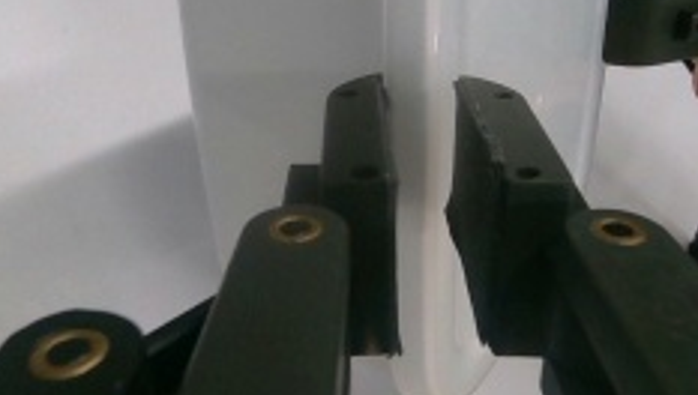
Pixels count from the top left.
[INFO] the spot at pixel (73, 64) camera distance: 19.6 cm.
[INFO] the spot at pixel (97, 201) camera distance: 18.5 cm.
[INFO] the spot at pixel (522, 148) camera distance: 9.0 cm.
[INFO] the spot at pixel (181, 204) camera distance: 19.9 cm.
[INFO] the spot at pixel (85, 363) camera distance: 6.2 cm.
[INFO] the spot at pixel (432, 249) camera distance: 13.3 cm.
